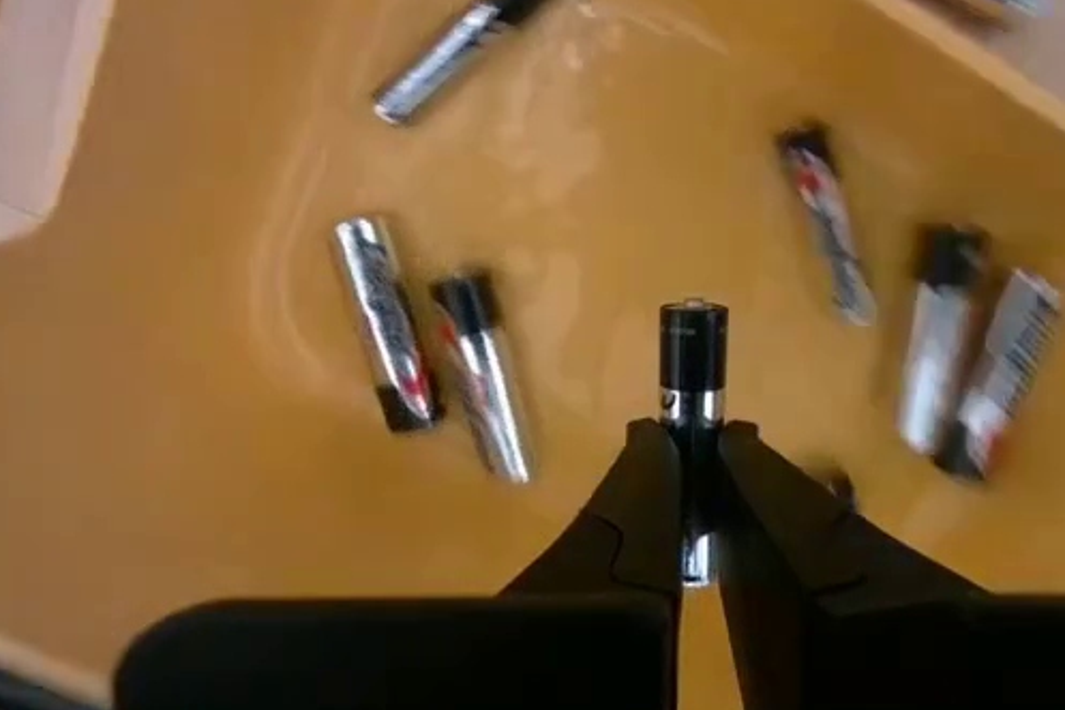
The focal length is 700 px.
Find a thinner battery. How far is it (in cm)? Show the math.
Position in the image: (470, 314)
Endpoints: (459, 273), (505, 478)
Size in the image = √((505 - 459)² + (478 - 273)²) = 210 px
Actual size ≈ 5.0 cm
Depth = focal length × actual size / size in the image = 700 × 5.0 / 210 = 16.7 cm
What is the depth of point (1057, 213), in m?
0.156
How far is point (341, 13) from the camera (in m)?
0.144
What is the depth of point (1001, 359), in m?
0.153
